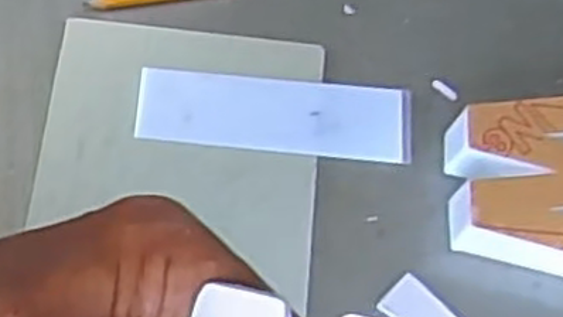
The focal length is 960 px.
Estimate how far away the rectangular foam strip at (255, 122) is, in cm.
49.0
